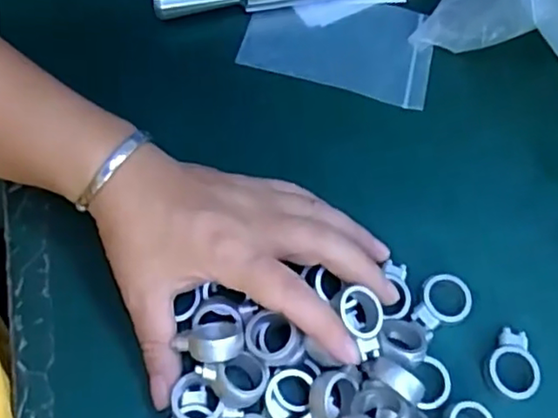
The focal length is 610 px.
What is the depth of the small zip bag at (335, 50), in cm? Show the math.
Opposite edges: (250, 18), (430, 65)
Physical size ≈ 12.7 cm
Size in pixels = √((430 − 250)² + (65 − 18)²) = 186 px
Distance from the camera = focal length × physical size ÷ size in pixels = 610 × 12.7 ÷ 186 = 41.7 cm
